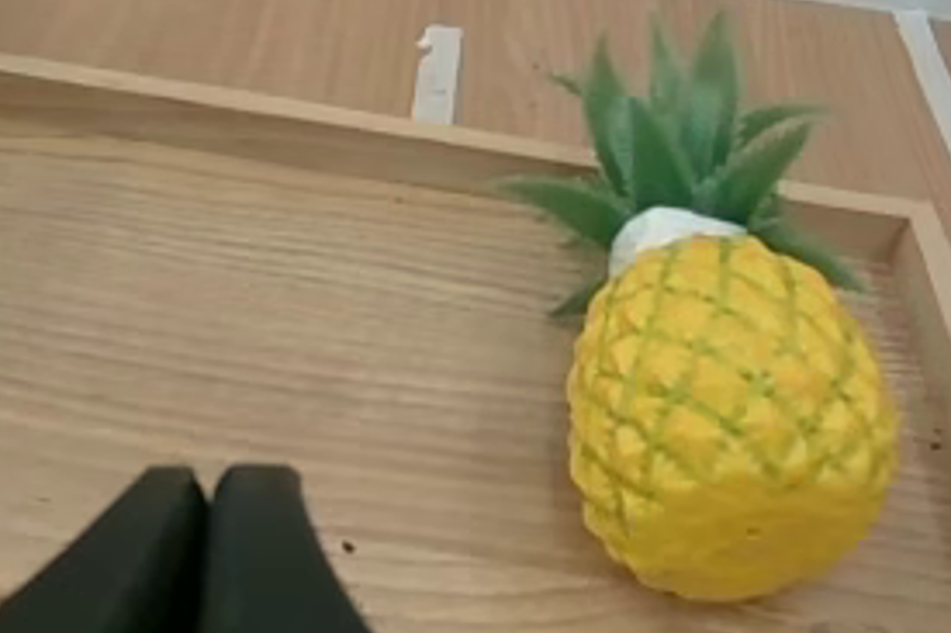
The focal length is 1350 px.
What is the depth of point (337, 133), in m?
0.343
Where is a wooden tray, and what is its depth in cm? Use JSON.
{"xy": [77, 274], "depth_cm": 30.9}
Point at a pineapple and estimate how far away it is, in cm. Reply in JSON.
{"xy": [731, 420], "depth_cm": 22.1}
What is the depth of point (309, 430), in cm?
27.9
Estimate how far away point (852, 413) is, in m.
0.223
